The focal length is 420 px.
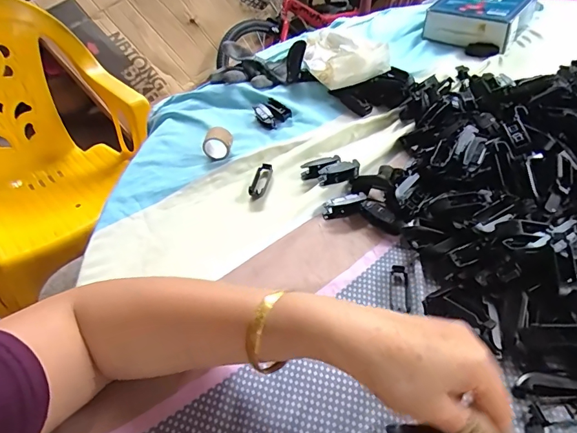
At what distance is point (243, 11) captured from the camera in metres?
2.212

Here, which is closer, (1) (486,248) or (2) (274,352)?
(2) (274,352)

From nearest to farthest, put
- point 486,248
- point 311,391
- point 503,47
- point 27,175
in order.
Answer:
point 311,391
point 486,248
point 503,47
point 27,175

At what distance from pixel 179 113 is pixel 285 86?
0.537 feet

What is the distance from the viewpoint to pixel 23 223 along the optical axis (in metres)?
1.215

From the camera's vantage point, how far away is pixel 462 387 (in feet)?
0.782

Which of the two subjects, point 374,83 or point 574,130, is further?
point 374,83

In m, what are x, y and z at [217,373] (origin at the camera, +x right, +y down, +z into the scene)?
(-0.056, 0.124, 0.334)

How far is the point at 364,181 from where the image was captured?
0.463m

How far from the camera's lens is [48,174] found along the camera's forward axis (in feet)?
4.368

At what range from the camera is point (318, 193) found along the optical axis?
472 mm

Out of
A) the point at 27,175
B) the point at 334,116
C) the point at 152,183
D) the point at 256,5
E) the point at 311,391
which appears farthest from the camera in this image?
the point at 256,5

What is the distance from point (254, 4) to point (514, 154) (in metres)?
2.094

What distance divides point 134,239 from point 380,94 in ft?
1.280

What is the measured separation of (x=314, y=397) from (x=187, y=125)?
42.1cm

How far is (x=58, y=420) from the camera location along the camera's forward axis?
288mm

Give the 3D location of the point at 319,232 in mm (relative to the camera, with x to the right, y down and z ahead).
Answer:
(32, 17, 435)

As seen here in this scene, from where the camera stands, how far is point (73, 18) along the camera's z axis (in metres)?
2.043

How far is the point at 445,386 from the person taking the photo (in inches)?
9.32

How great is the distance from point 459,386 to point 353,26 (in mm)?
737

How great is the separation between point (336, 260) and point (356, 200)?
7.7cm

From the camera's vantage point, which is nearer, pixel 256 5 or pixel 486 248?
pixel 486 248

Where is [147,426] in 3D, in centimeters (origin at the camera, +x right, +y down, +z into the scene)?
(-10.3, 15.4, 31.1)
